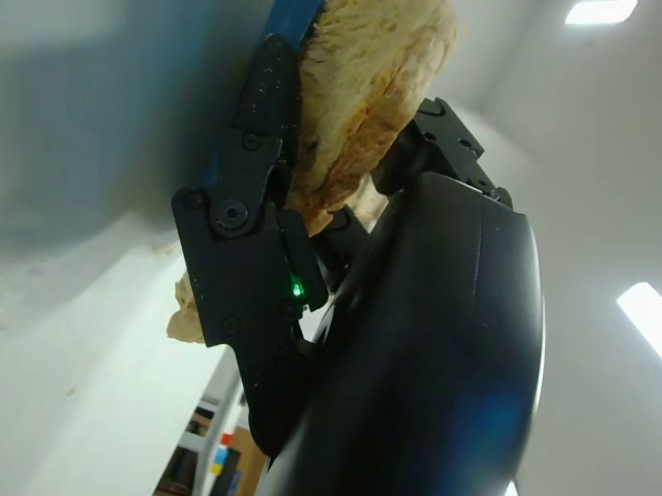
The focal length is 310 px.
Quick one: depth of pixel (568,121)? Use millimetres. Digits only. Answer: 2444
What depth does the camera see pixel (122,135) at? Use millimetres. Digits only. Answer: 94
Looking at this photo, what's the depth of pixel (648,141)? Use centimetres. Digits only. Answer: 197.0
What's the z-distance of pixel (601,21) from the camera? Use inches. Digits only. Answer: 87.4
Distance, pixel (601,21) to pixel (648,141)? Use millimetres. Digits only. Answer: 1018
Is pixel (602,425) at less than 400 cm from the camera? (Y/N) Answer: Y.
